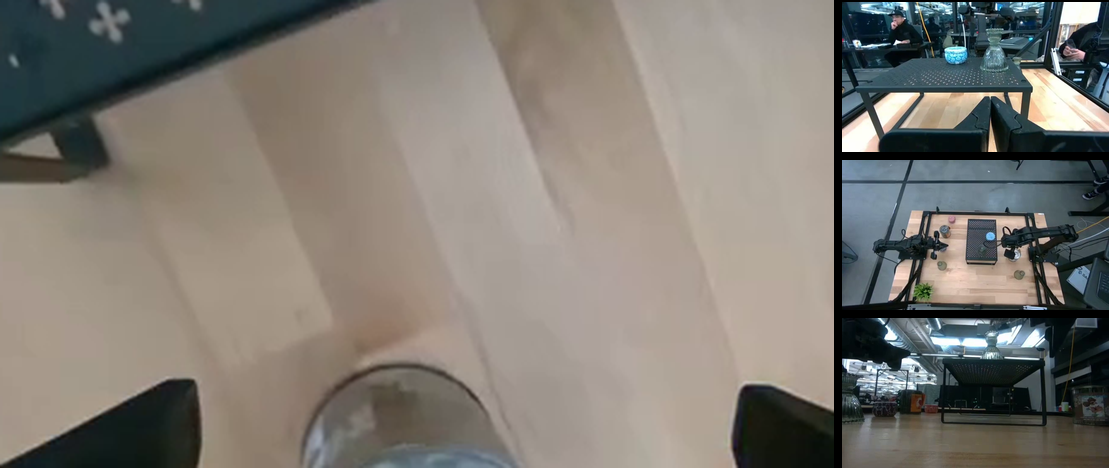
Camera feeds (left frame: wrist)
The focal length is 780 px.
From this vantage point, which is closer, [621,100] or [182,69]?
[182,69]

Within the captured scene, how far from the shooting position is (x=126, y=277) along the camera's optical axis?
0.28 metres

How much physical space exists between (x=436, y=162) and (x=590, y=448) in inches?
5.12

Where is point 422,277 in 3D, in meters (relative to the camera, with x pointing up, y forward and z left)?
(-0.017, 0.295, -0.002)

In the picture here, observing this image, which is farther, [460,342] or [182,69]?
[460,342]

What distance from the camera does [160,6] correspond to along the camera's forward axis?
0.15 meters

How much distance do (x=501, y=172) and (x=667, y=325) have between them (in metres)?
0.09

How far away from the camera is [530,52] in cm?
29.4

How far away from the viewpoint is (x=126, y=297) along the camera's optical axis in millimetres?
283

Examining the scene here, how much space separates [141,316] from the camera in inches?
11.18

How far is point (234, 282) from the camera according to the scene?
287mm

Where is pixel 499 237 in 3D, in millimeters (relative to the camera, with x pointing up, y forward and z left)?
(-1, 297, -31)

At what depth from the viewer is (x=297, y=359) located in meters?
0.29

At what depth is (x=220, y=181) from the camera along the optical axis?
284 millimetres

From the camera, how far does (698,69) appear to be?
0.30 m

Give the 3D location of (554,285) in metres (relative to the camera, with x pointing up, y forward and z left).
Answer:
(-0.020, 0.302, -0.053)

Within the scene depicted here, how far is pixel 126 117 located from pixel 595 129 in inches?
6.76

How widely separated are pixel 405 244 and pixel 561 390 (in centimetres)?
8.6

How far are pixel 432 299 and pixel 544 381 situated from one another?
0.184ft

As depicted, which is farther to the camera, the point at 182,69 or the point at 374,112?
the point at 374,112

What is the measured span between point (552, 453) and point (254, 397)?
0.393ft
